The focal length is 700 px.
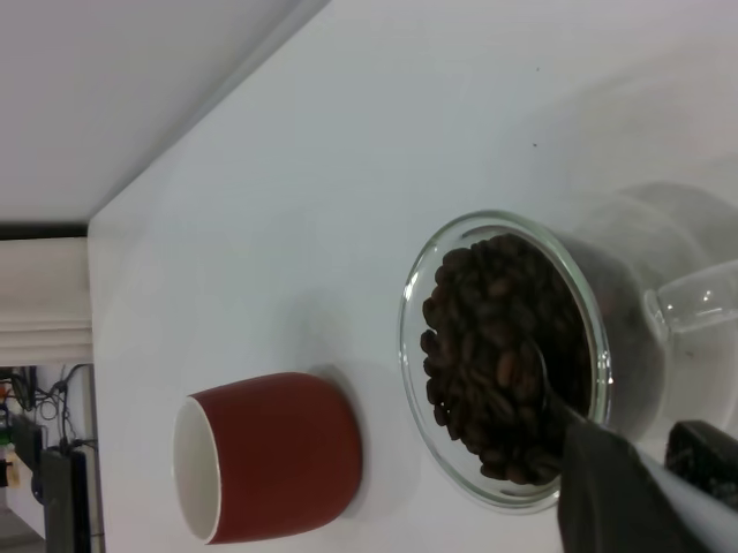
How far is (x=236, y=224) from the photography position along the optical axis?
534 mm

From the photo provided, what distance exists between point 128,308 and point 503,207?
575 millimetres

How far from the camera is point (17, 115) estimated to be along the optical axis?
573 mm

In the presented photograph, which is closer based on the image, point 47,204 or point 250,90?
point 250,90

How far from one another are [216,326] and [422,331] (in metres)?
0.36

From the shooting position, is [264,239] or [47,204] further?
[47,204]

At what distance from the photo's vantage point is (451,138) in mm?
336

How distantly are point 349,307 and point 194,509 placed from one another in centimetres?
14.5

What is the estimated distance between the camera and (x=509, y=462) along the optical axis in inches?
8.18

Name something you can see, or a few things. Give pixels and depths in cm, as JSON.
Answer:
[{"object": "coffee beans", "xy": [497, 358], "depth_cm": 21.2}]

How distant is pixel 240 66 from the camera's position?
1.680ft

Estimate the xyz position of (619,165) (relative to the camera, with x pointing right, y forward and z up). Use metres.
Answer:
(0.094, 0.260, 0.043)

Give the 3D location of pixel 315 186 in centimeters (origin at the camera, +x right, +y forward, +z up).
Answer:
(-3.0, 43.9, 6.1)

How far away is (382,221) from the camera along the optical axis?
1.257ft

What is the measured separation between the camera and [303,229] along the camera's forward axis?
0.45m

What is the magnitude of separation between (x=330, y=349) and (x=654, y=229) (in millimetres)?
226

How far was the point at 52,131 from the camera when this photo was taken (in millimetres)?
612

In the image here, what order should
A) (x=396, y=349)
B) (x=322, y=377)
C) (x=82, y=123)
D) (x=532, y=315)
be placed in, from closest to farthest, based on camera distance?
(x=532, y=315), (x=396, y=349), (x=322, y=377), (x=82, y=123)
